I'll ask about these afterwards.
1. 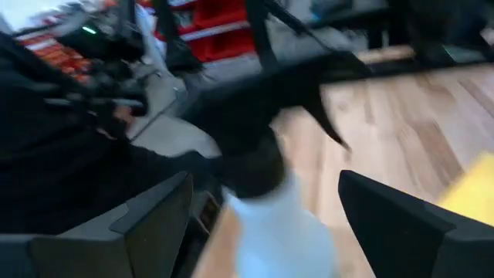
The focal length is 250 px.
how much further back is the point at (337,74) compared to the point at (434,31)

Estimated 13.7 centimeters.

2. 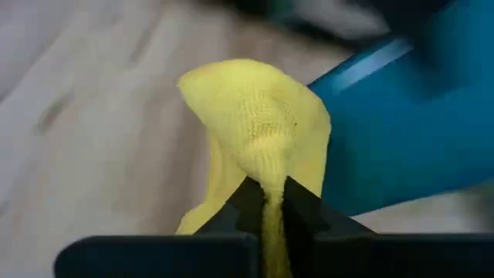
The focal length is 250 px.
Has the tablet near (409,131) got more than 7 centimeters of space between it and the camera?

yes

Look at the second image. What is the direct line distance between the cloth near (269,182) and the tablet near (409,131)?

~8.5 centimeters

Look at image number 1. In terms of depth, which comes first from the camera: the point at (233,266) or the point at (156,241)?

The closer one is the point at (156,241).

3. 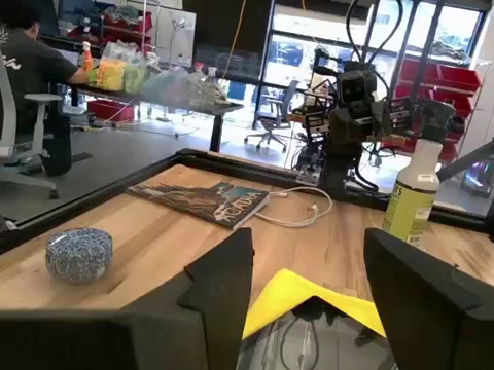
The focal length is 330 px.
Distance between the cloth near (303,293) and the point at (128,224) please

~27.7 centimeters

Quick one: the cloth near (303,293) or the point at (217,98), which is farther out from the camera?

That's the point at (217,98).

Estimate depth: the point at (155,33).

Close to 410.3 centimeters.

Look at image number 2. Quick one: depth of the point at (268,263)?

The point at (268,263) sits about 7.6 centimeters away.

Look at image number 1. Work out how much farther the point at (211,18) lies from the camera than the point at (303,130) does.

Something like 186.9 centimeters.

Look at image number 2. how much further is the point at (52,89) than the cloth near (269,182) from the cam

Roughly 16.5 centimeters.

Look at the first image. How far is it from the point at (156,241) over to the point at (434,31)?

Just about 63.4 centimeters.

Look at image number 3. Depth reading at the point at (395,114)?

About 54.7 centimeters.

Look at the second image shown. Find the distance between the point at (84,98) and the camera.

Its depth is about 26.0 centimeters.

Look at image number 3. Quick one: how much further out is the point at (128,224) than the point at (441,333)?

By about 44.0 centimeters.

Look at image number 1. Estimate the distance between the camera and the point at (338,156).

Close to 41.4 centimeters.

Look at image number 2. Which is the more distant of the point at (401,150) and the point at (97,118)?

The point at (97,118).

